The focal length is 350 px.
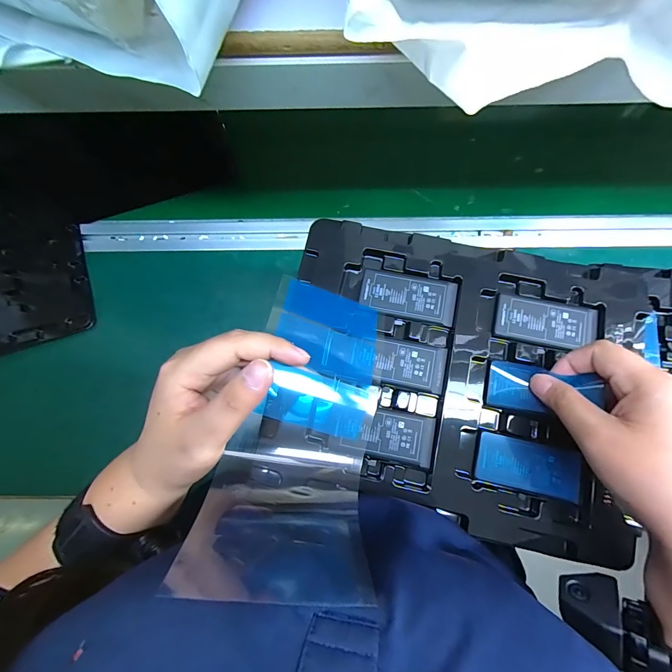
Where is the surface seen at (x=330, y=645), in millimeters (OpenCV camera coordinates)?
(-2, 115, 130)

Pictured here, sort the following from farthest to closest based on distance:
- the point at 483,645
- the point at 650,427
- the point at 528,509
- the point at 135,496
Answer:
the point at 528,509 → the point at 135,496 → the point at 650,427 → the point at 483,645

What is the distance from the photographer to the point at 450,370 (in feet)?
0.89

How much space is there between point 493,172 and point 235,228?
0.36m

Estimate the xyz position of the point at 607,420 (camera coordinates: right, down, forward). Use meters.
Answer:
(0.159, 0.050, 0.205)

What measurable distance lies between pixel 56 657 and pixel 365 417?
0.639ft

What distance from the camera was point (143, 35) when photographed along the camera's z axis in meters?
0.22

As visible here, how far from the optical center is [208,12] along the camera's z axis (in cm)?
18.9

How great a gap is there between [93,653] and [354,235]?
0.28 m

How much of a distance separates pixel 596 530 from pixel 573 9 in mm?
347

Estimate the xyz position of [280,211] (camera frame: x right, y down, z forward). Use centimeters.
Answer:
(-11.4, -25.4, 71.2)

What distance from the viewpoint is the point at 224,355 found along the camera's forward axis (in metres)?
0.20

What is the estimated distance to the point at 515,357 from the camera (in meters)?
0.27

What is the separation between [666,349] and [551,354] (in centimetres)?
22.6

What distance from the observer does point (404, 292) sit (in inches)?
11.28

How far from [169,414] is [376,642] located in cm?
14.7

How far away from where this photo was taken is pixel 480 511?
24.6 centimetres

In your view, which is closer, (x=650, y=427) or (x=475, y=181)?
(x=650, y=427)

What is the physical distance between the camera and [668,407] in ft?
0.61

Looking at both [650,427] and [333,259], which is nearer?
[650,427]

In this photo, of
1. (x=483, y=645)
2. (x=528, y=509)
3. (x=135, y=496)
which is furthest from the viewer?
(x=528, y=509)

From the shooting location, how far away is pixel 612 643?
0.19m

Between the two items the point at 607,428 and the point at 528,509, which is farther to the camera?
the point at 528,509
